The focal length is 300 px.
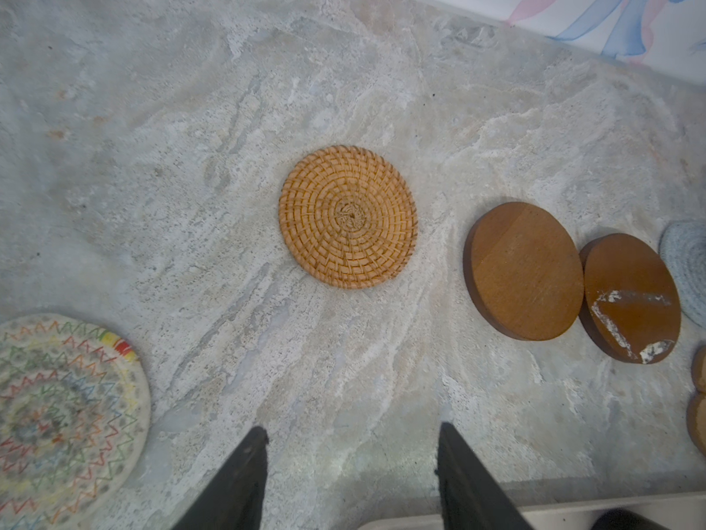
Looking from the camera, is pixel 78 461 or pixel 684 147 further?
pixel 684 147

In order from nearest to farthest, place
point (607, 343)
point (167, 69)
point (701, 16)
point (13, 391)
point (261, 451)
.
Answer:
point (261, 451) → point (13, 391) → point (167, 69) → point (607, 343) → point (701, 16)

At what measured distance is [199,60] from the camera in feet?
0.748

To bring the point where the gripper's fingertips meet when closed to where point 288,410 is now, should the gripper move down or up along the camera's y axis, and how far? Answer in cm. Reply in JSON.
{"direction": "down", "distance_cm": 3.5}

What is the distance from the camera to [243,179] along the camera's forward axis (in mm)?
216

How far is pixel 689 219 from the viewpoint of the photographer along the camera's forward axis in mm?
326

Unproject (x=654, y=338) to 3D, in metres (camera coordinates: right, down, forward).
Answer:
(0.262, 0.060, 0.262)

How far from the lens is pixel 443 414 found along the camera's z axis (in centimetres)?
21.2

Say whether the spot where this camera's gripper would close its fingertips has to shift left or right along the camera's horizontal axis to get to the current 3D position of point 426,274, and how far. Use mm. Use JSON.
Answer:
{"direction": "right", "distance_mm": 60}

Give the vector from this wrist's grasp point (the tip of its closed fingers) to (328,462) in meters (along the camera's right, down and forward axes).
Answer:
(-0.013, 0.066, 0.095)

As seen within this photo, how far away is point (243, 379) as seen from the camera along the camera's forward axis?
186 mm

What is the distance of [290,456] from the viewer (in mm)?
183

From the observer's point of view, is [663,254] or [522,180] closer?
[522,180]

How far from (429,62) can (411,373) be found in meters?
0.263

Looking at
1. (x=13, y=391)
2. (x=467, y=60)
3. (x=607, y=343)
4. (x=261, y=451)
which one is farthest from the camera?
(x=467, y=60)

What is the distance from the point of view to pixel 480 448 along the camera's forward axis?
0.213m

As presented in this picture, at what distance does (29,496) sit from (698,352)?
514 mm

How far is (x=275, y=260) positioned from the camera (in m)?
0.208

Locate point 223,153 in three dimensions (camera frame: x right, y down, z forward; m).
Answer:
(-0.095, -0.075, 0.216)

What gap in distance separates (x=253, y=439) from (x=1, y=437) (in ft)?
0.561

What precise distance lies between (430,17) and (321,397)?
339 millimetres

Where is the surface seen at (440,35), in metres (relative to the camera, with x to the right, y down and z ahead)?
(0.085, -0.209, 0.296)

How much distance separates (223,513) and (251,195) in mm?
186

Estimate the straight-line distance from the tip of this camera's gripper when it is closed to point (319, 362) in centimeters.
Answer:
10.9

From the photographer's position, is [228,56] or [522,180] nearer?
[228,56]

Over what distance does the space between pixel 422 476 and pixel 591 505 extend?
0.129m

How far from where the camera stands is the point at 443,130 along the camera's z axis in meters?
0.270
